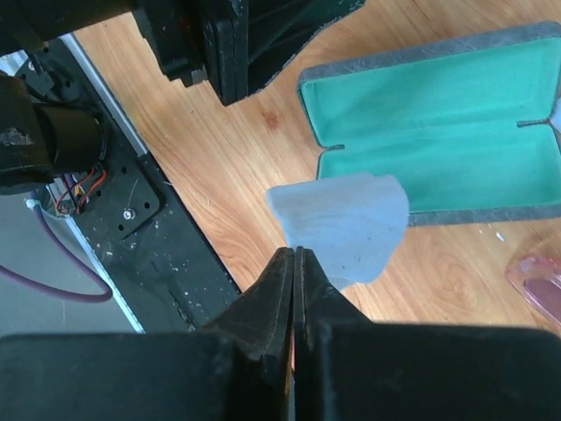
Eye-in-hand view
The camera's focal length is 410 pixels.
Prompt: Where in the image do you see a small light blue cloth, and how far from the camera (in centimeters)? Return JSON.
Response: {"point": [338, 223], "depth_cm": 17.2}

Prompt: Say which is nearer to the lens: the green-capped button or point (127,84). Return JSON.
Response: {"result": null}

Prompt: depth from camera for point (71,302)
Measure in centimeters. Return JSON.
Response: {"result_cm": 45.6}

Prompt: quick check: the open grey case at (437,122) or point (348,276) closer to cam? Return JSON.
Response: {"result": "point (348,276)"}

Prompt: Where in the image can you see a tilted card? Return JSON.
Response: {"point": null}

